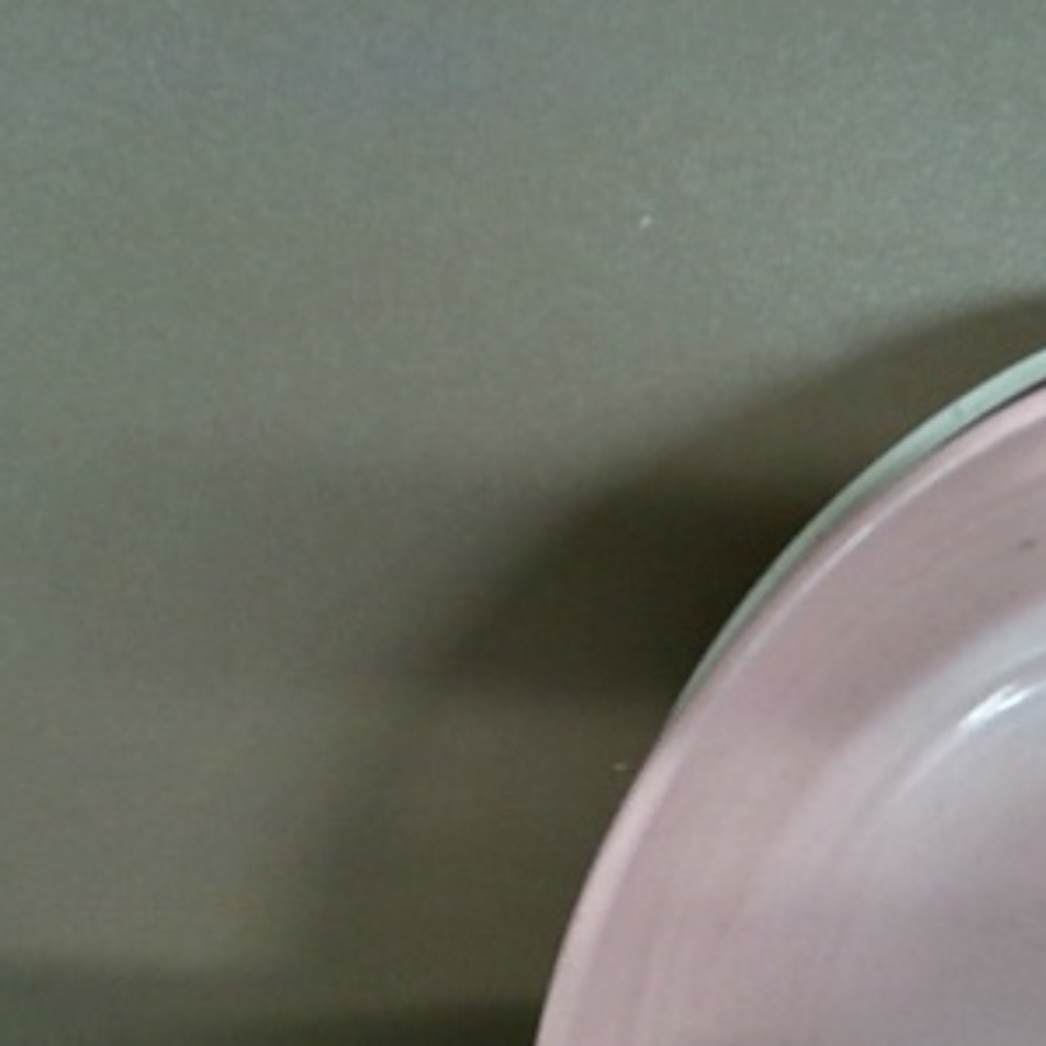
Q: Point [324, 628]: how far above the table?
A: Point [324, 628] is 0.000m above the table.
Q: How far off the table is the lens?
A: The lens's height over the table is 0.173m.
